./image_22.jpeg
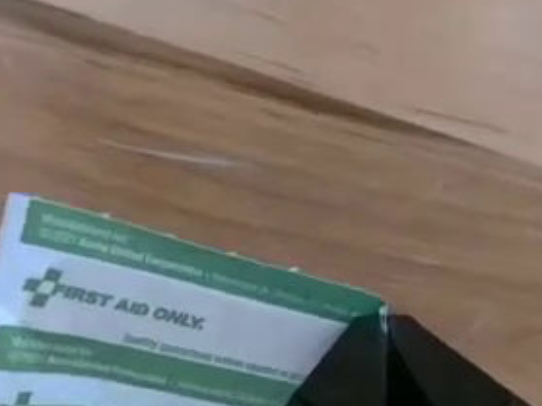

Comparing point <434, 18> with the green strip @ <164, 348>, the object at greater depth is the green strip @ <164, 348>.
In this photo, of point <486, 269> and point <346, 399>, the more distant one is point <486, 269>.
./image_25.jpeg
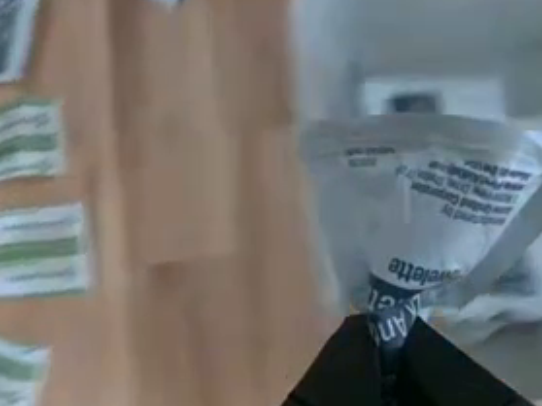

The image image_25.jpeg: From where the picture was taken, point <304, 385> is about 77 mm away.
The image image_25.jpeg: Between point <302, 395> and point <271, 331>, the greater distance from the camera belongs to point <271, 331>.
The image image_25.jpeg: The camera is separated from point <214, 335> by 239 mm.
